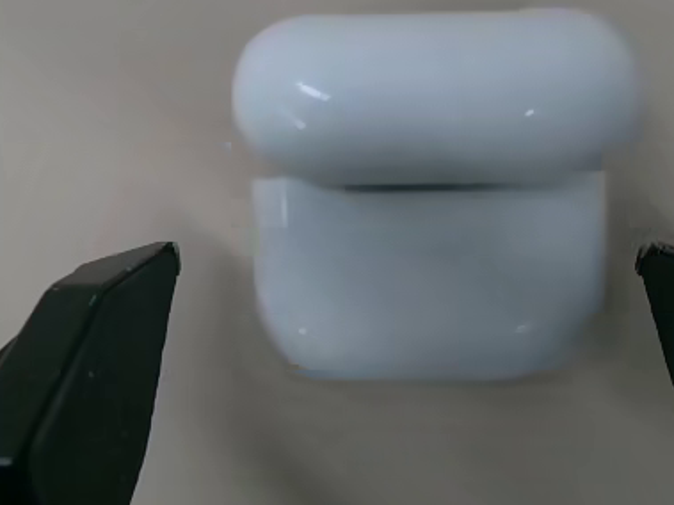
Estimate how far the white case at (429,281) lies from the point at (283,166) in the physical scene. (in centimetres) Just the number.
2.4

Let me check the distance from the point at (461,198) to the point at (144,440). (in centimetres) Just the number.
4.9

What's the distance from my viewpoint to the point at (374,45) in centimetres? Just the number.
7.9

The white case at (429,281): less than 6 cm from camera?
nope

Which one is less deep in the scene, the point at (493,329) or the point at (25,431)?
point at (25,431)

